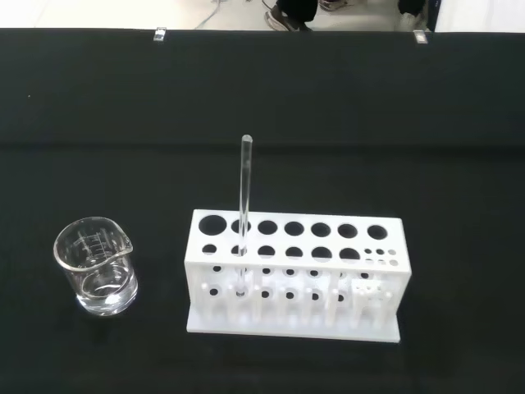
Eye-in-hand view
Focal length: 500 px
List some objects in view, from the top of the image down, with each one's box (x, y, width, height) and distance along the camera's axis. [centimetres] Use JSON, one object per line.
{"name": "glass stirring rod", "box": [236, 135, 17, 161], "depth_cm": 38.8}
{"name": "white test tube rack", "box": [185, 210, 226, 132], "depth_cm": 52.1}
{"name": "clear glass beaker", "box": [53, 217, 85, 99], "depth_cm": 56.4}

